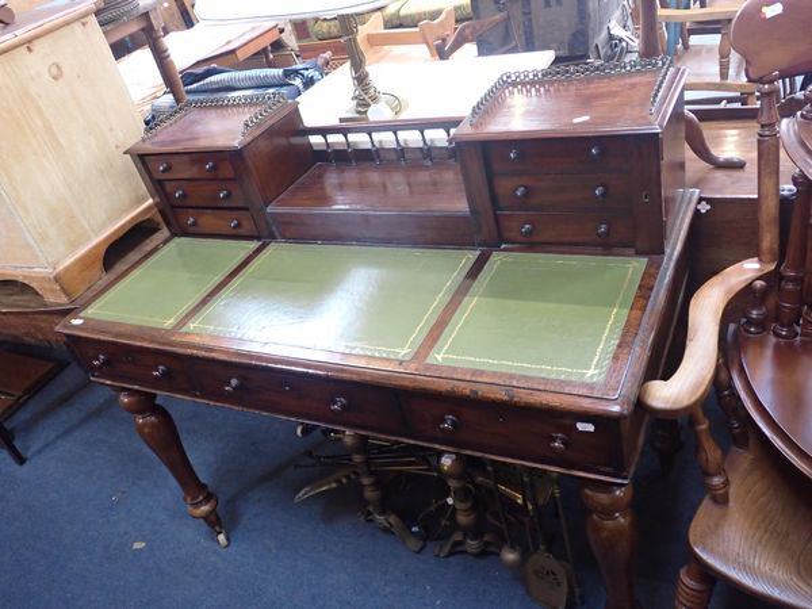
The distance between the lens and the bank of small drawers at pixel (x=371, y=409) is 2.16 m.
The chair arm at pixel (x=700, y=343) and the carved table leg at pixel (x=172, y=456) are 1.33 m apart.
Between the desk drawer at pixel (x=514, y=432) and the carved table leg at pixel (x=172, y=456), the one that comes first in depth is the desk drawer.
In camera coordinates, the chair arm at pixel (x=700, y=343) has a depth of 1.93 m.
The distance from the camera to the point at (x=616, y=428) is 1.89 m.
